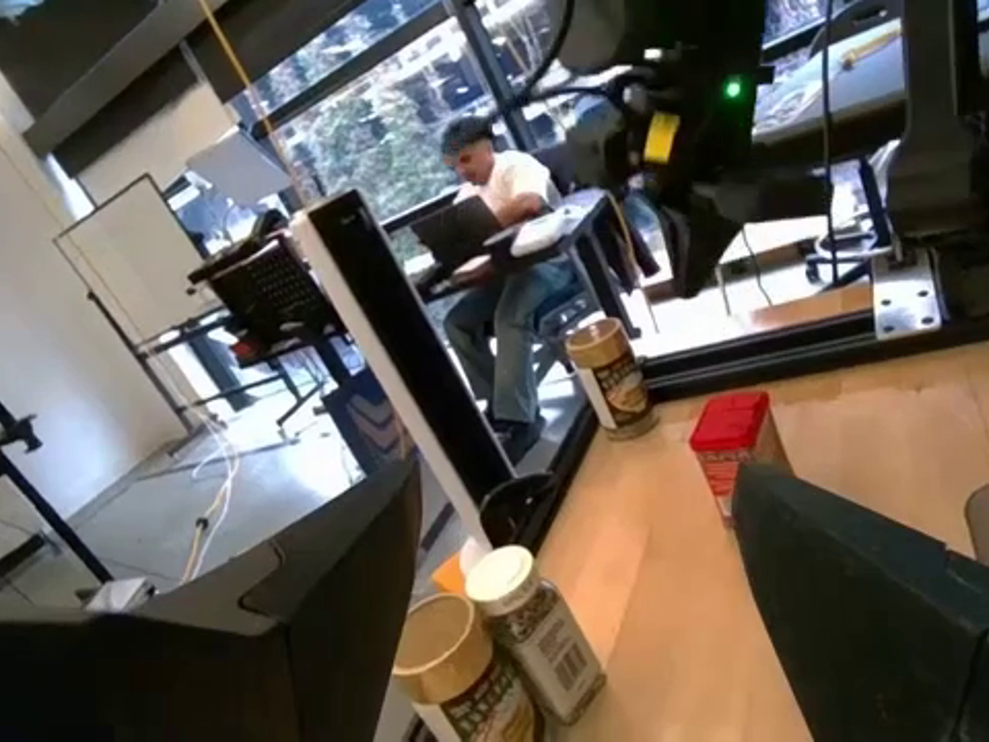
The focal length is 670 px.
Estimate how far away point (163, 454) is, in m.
4.463
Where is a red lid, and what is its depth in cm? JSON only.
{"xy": [732, 415], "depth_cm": 47.8}
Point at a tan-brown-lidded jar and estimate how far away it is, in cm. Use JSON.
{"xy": [600, 351], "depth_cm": 63.7}
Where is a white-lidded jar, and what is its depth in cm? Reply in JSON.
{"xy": [518, 598], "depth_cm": 38.1}
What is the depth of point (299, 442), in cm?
401.2
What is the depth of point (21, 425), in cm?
265.7
